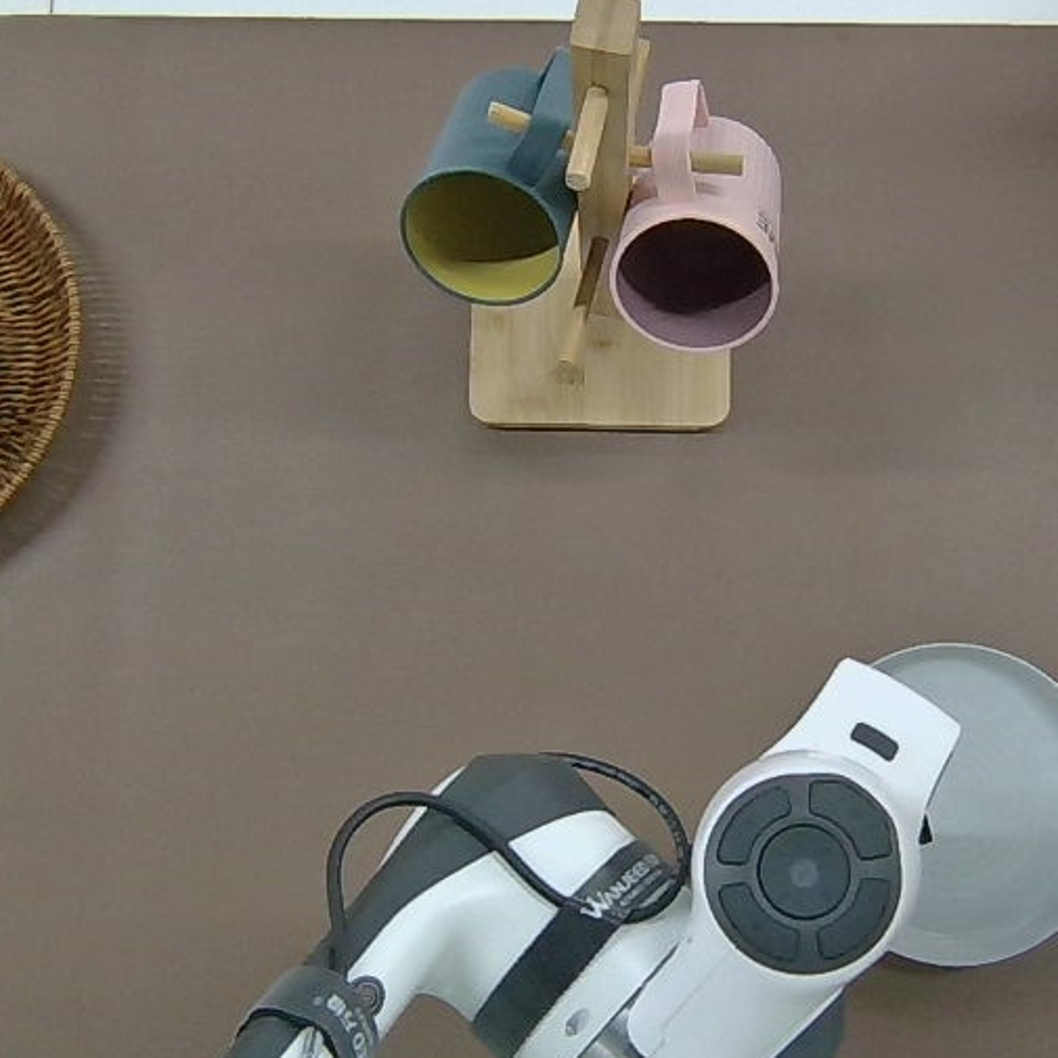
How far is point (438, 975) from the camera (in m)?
0.554
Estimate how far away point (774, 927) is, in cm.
50.1
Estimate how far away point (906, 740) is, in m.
0.658
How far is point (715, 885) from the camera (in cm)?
50.8
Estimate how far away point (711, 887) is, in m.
0.509
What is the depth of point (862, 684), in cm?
66.8
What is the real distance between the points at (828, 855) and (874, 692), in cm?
16.8
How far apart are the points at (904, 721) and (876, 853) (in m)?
0.158
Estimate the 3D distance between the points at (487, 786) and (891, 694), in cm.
20.4
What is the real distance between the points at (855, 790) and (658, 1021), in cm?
11.0
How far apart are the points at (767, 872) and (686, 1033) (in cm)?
7.0
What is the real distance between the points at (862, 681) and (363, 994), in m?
0.275
